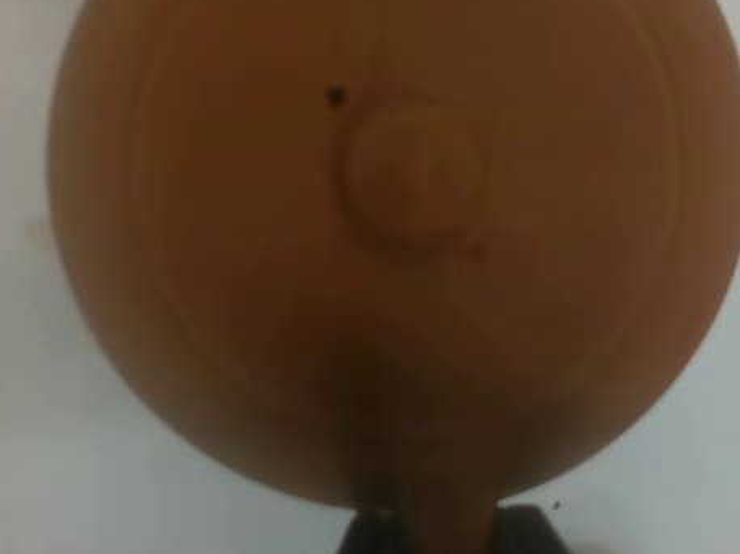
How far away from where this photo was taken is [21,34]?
17.7 centimetres

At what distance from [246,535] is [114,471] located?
46 mm

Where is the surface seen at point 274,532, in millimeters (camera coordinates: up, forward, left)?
(-67, 256, 25)

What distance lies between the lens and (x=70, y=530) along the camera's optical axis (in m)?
0.218

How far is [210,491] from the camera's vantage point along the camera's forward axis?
23.9 cm

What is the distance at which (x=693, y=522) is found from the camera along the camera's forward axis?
400 millimetres

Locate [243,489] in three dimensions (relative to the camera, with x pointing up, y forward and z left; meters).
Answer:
(-0.053, 0.245, 0.032)

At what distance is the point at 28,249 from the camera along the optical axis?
191 mm

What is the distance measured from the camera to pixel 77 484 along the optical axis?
0.706 ft

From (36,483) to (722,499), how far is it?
0.303 metres

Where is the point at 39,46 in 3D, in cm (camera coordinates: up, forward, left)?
(4.1, 18.0, 5.9)

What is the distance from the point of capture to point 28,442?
8.06 inches

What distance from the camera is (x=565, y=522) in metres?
0.340

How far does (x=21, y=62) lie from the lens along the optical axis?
17.9cm
